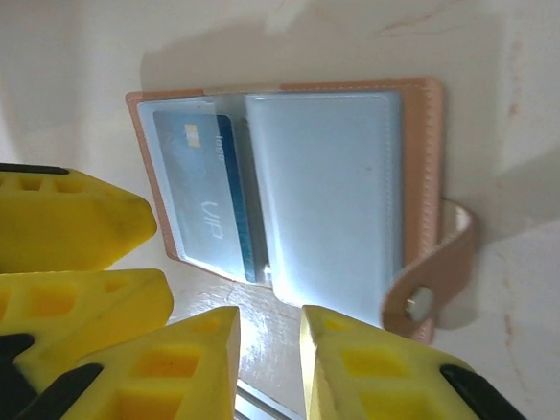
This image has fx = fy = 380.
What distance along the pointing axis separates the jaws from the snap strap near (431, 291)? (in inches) The snap strap near (431, 291) is 0.4in ahead.
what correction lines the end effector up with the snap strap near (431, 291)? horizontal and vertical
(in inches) Shift it 1.7in to the right and 0.1in up.
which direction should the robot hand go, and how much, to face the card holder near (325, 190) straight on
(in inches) Translate 0.8in to the right and 0.3in up.
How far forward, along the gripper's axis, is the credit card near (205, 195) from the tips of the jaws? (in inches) About 3.7in, forward only.
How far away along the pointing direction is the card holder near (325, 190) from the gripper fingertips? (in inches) 2.3in more.
